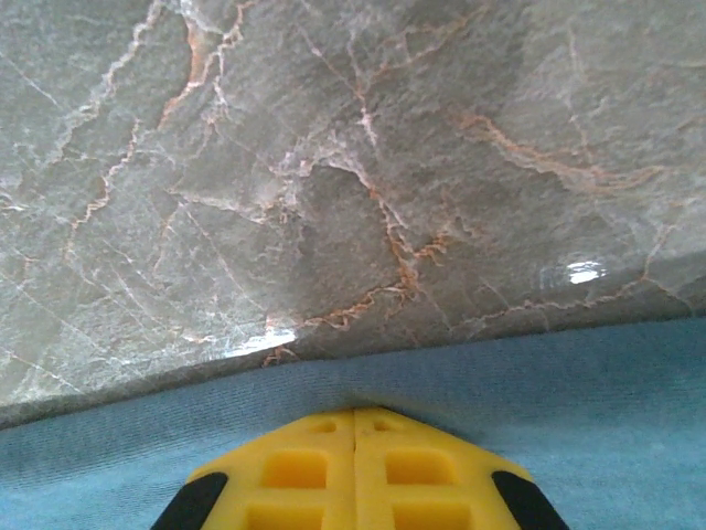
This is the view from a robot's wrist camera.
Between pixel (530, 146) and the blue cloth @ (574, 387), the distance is 4.1 cm.
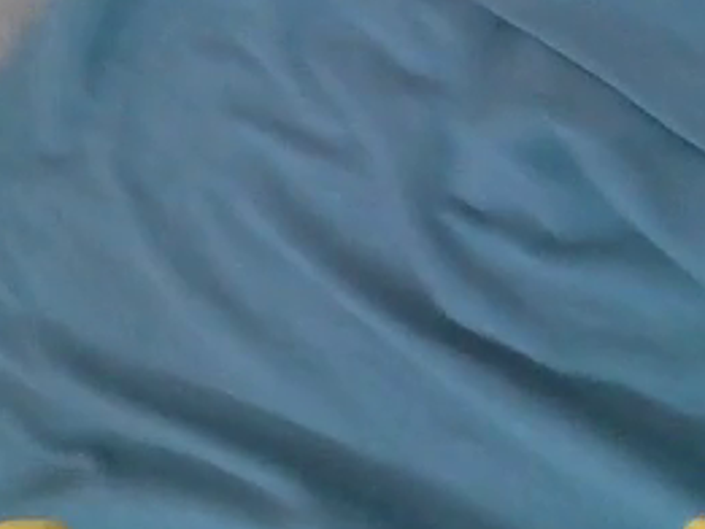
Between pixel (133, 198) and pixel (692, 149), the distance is 17.1 cm.
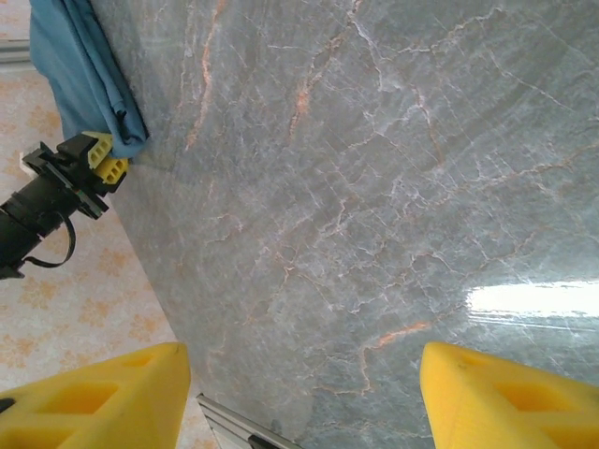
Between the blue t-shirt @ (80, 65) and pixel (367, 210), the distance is 39.8 cm.
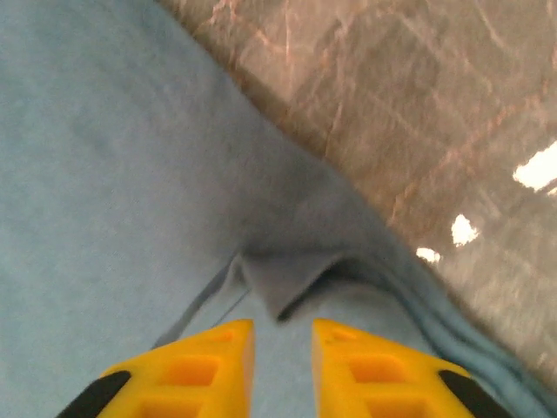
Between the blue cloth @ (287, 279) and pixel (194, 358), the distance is 3.5 cm.
